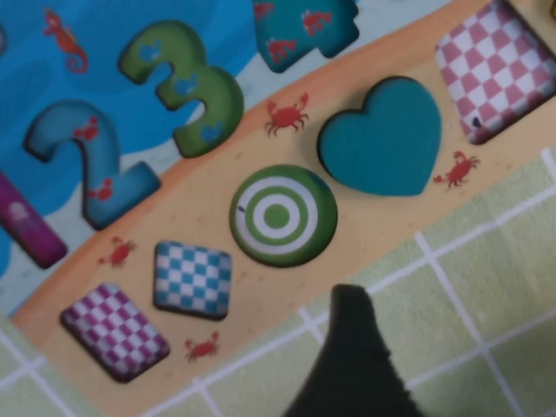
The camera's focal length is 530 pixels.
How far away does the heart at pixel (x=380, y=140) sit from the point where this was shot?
approximately 16.6 centimetres

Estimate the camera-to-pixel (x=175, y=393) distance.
approximately 19.7 centimetres

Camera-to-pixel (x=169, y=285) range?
approximately 18.3 centimetres

